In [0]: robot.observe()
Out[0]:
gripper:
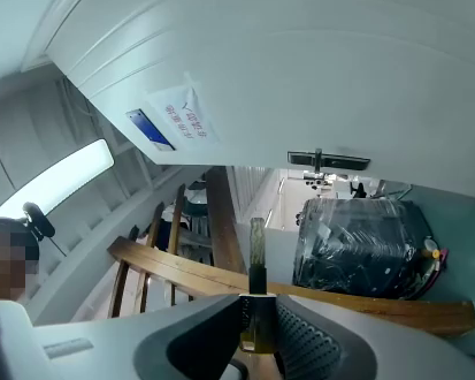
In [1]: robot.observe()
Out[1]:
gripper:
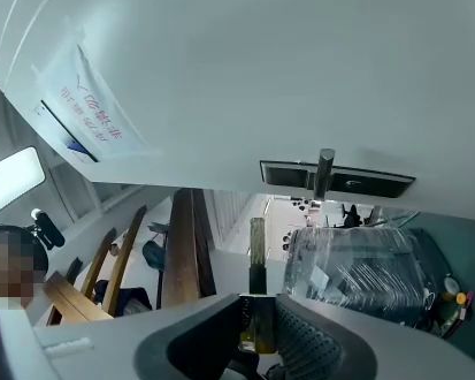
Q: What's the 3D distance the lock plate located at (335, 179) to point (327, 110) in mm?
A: 140 millimetres
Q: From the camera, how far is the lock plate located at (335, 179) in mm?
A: 306 millimetres
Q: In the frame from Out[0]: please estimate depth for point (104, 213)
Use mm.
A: 1334 millimetres
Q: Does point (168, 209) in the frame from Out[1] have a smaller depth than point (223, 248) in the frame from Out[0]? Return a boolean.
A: false
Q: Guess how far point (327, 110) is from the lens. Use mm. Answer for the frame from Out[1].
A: 222 millimetres
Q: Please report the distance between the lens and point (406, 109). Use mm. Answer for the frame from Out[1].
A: 165 millimetres
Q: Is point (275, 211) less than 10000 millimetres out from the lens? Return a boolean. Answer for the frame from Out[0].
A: true
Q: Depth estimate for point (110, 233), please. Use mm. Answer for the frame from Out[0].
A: 1197 millimetres
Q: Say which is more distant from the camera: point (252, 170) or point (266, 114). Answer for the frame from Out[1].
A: point (252, 170)
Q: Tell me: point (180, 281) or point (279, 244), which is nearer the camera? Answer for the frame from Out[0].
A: point (180, 281)
